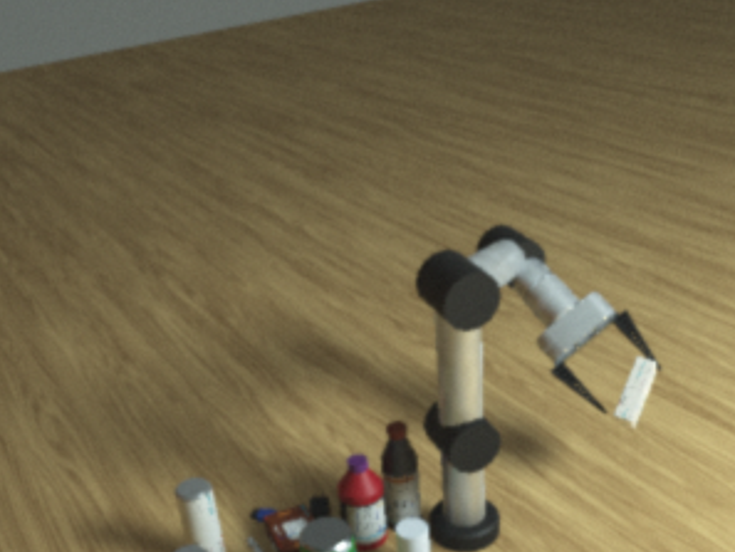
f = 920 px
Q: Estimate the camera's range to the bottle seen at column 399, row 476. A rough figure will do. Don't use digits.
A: four feet
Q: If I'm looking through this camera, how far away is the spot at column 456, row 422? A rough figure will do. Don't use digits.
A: four feet
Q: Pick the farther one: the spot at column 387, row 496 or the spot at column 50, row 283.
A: the spot at column 50, row 283
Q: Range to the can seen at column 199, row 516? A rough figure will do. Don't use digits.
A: four feet
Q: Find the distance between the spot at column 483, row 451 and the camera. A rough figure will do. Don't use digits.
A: four feet
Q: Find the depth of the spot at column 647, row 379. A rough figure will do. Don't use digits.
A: four feet
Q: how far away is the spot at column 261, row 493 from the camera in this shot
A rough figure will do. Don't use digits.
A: five feet
